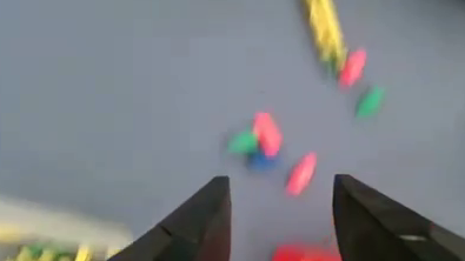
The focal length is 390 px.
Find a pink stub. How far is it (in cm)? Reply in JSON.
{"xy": [301, 173], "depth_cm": 27.9}
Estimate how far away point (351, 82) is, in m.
0.290
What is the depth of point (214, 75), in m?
0.256
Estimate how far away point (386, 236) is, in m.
0.073
